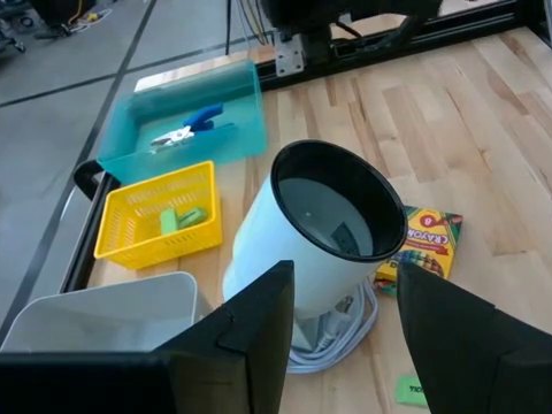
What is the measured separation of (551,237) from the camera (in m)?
0.39

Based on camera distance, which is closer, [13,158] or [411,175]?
[411,175]

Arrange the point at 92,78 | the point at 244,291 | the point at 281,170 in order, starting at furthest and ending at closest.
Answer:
the point at 92,78, the point at 281,170, the point at 244,291

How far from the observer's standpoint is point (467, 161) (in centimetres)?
49.4

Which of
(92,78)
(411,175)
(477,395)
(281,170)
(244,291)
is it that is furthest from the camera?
(92,78)

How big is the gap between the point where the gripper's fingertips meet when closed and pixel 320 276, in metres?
0.17

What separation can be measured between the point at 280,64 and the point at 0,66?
13.973 ft

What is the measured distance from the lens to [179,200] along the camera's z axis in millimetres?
590

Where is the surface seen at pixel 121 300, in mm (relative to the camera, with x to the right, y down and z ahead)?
(-181, 111, 456)

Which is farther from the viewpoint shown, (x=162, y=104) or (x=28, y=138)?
(x=28, y=138)

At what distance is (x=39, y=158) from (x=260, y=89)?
2.40 m

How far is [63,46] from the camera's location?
3.82 meters

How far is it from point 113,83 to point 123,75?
10.7 cm

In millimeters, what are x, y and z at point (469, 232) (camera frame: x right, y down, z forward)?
(233, 31, 427)

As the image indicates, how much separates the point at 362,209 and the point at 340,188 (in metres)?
0.03

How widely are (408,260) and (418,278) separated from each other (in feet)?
1.11

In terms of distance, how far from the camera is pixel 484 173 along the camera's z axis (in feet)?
1.56

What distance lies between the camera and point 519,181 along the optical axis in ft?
1.48

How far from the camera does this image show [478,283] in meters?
0.39

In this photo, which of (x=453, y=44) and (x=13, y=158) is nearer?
(x=453, y=44)

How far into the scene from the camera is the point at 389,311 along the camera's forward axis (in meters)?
0.40

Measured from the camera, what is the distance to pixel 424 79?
25.46 inches

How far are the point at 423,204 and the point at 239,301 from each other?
0.44 m

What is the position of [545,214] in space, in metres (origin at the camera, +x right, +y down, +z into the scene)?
(0.322, 0.009, 0.413)

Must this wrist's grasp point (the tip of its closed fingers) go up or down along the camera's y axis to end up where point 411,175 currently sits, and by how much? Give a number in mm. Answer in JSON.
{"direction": "up", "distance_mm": 65}

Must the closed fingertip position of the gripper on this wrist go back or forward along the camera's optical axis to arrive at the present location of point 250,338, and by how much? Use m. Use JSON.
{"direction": "back", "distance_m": 0.044}

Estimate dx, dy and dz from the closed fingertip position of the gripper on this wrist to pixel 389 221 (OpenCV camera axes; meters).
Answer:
(0.073, -0.008, 0.193)
